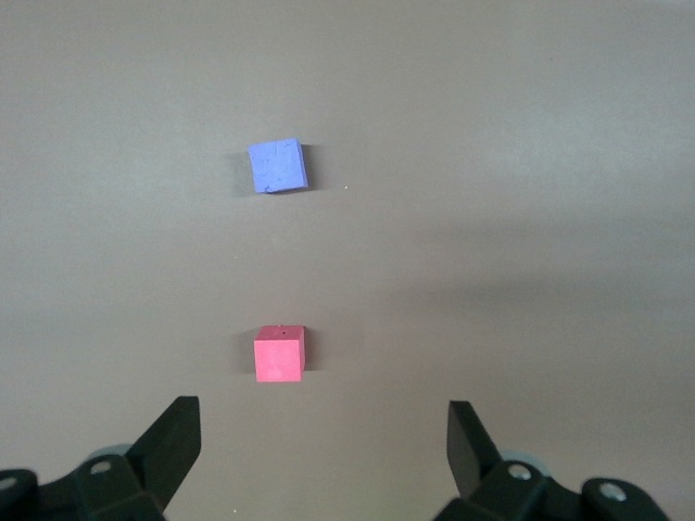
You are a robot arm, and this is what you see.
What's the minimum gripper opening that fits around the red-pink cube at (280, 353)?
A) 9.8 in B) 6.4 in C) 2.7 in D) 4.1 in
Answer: C
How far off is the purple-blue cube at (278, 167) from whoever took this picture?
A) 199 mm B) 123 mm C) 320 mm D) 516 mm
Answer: D
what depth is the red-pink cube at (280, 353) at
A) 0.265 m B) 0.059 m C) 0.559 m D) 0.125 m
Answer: C
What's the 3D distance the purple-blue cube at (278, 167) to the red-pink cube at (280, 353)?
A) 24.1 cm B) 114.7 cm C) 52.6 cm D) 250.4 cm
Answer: A
